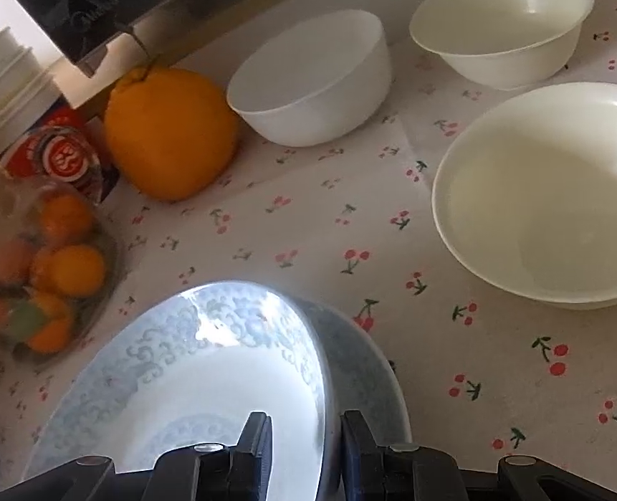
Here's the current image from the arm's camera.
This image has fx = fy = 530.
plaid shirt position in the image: no plaid shirt visible
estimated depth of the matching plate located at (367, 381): 15.1 cm
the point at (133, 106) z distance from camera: 32.6 cm
